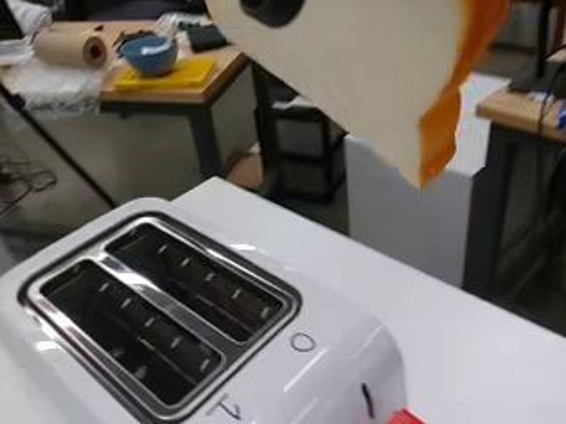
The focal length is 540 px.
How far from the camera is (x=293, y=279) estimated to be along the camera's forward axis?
0.323m

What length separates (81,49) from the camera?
1.376 meters

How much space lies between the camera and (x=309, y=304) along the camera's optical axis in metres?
0.303

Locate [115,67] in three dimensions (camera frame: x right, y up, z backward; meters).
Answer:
(-0.437, 0.379, -1.439)

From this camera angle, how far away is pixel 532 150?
3.680 ft

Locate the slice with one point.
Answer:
(374, 67)

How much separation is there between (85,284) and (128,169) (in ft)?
6.978

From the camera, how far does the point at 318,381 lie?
26.4cm

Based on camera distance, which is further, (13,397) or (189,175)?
(189,175)

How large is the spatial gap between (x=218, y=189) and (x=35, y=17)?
1106 mm

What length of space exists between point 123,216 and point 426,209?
1113 mm

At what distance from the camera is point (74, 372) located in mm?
286

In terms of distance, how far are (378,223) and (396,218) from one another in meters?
0.081

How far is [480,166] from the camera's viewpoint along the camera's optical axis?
1.285 m

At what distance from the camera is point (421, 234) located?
1.456m

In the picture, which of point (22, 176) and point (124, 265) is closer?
point (124, 265)

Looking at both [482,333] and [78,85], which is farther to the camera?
[78,85]

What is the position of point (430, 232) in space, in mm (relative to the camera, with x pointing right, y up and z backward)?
(385, -54, -1427)
